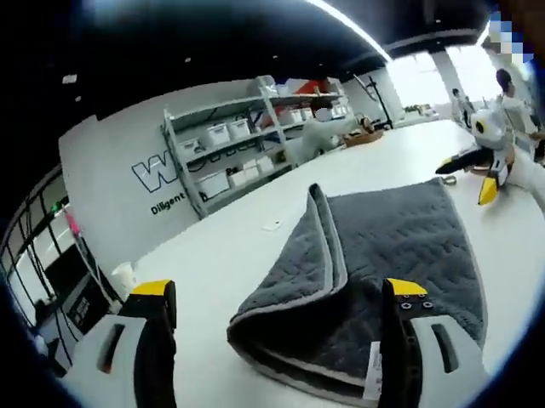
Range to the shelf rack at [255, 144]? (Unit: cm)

The camera is 309.1 cm from the shelf rack at [255, 144].

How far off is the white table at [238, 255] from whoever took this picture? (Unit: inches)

Approximately 14.4 in.

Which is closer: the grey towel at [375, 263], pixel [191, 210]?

The grey towel at [375, 263] is closer.

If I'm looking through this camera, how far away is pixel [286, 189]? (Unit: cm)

The camera is 76.0 cm from pixel [286, 189].

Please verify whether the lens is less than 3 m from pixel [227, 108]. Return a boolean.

true

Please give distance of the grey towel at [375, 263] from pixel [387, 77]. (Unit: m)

Close to 6.900 m.

